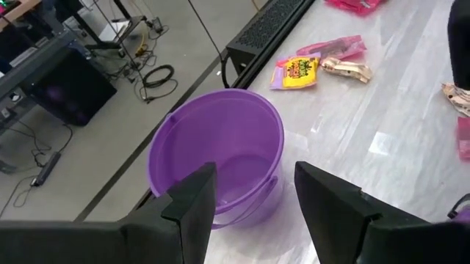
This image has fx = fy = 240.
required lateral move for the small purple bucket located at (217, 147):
left
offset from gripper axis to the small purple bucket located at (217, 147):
left by 38 mm and down by 74 mm
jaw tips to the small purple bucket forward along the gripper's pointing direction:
207 mm
